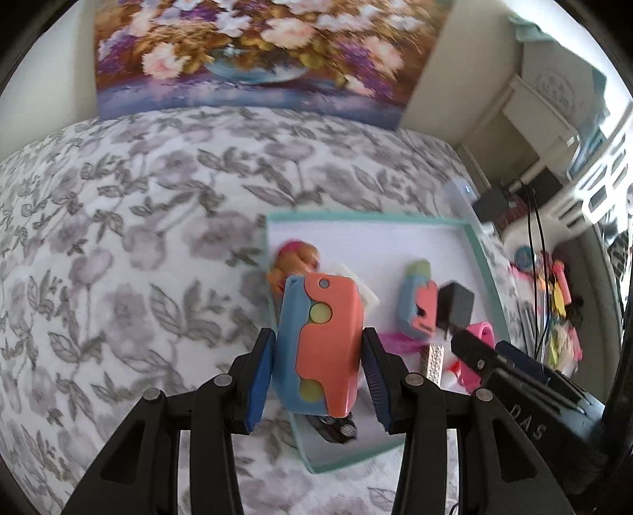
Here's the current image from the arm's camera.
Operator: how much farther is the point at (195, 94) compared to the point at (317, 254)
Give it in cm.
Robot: 8.5 cm
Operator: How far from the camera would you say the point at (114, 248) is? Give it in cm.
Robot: 19.5 cm
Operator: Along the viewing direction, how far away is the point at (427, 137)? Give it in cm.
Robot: 45.1 cm
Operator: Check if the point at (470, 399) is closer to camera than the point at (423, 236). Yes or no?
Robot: Yes
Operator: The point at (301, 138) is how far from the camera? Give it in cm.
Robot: 32.4 cm
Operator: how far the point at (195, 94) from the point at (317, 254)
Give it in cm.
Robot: 36.0 cm
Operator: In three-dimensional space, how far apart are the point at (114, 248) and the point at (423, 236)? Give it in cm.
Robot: 37.8 cm
